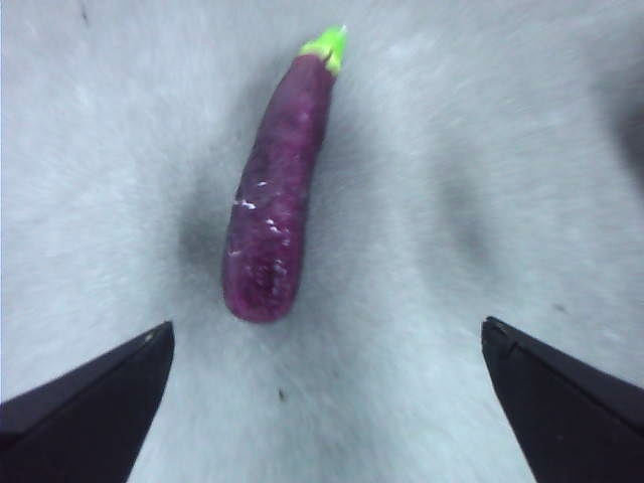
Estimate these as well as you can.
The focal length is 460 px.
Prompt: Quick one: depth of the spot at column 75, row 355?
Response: 9.4 in

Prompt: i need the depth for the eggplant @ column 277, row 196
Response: 8.7 in

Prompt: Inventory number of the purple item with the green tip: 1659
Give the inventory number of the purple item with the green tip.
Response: 1659

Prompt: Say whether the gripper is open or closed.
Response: The gripper is open.

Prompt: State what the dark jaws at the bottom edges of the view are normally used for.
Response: Gripping and picking up objects.

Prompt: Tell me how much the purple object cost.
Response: I can't tell its price from the photo.

